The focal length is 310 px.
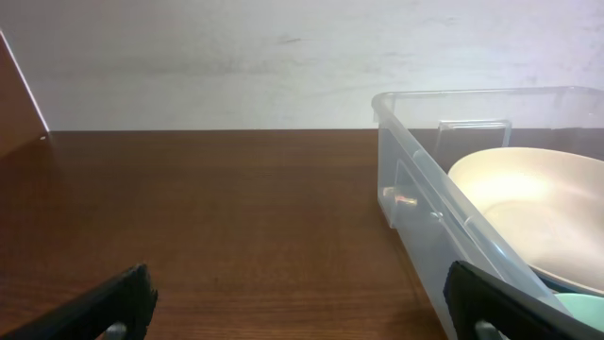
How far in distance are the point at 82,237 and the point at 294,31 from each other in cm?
44.9

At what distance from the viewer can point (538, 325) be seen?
6.0cm

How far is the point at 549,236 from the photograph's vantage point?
314mm

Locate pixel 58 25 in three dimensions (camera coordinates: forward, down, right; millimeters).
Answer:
(550, -264, -446)

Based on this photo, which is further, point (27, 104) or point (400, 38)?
point (27, 104)

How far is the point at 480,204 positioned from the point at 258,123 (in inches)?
16.95

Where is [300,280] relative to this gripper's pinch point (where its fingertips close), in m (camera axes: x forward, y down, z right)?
(0.209, 0.075, -0.002)

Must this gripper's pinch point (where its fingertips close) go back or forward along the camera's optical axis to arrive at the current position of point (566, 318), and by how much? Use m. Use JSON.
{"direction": "back", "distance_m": 0.035}

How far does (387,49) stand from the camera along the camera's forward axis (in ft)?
1.809

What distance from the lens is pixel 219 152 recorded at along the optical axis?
1.787 ft

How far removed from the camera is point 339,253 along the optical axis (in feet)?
1.095

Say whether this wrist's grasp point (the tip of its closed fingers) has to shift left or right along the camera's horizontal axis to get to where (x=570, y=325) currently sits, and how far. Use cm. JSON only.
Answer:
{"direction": "right", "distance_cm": 5.2}

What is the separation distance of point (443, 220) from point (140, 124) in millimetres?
624

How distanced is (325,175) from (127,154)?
14.10 inches

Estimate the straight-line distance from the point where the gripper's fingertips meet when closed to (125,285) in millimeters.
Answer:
49

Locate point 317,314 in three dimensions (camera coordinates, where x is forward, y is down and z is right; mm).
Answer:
(272, 127, 12)

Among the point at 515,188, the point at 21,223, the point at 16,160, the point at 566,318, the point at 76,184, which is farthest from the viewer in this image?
the point at 16,160

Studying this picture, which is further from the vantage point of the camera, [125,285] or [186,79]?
[186,79]

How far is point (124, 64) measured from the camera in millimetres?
579

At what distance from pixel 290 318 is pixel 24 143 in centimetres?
64.6

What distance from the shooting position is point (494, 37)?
0.535m

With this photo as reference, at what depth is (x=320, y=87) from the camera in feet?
1.929

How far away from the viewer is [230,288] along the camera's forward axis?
29.7 cm

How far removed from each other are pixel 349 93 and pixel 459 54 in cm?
20.7

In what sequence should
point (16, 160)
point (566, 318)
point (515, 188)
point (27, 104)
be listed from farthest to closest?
point (27, 104) > point (16, 160) > point (515, 188) > point (566, 318)

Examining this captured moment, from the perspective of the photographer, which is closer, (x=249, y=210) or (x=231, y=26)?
(x=249, y=210)

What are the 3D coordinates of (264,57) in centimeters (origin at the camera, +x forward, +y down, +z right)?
(56.5, -21.0, -7.2)
